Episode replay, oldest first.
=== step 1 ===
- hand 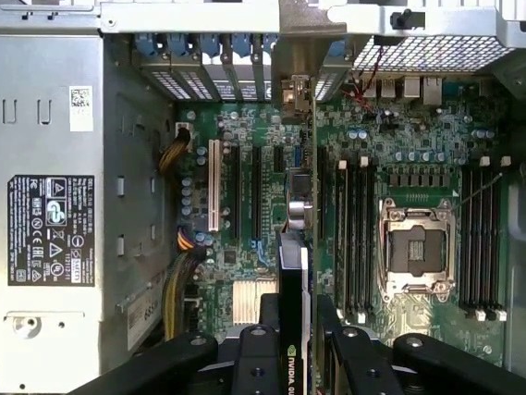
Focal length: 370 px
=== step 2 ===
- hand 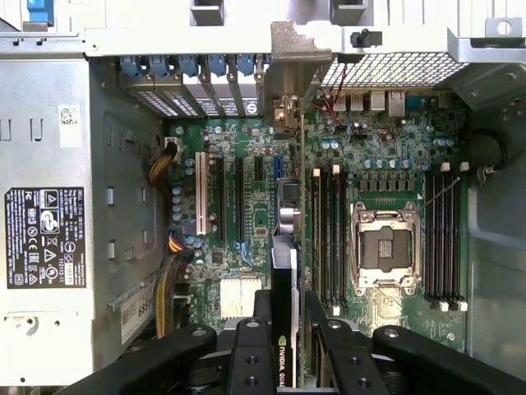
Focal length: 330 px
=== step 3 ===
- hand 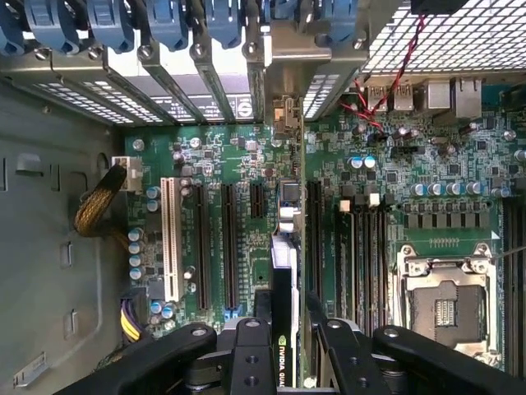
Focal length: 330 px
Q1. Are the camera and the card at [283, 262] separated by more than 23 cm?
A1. No

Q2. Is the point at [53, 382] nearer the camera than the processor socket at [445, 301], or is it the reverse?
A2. The point at [53, 382]

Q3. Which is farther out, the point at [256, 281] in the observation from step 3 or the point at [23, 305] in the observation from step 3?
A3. The point at [256, 281] in the observation from step 3

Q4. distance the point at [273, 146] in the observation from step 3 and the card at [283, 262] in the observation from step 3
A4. About 10.9 cm

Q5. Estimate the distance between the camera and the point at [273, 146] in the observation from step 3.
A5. About 23.2 cm

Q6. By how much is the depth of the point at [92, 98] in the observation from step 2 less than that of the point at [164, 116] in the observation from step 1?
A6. 12.6 cm

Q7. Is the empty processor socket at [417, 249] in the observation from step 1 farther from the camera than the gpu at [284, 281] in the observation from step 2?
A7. Yes

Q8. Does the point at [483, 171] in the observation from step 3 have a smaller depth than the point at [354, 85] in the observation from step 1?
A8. Yes

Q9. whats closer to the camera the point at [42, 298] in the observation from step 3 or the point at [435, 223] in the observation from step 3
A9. The point at [42, 298] in the observation from step 3

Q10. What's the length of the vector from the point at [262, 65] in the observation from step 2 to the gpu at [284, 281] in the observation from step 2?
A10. About 16.4 cm

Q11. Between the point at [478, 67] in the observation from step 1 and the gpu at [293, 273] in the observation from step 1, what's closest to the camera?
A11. The gpu at [293, 273] in the observation from step 1

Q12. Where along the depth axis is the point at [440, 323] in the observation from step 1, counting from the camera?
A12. About 35.6 cm

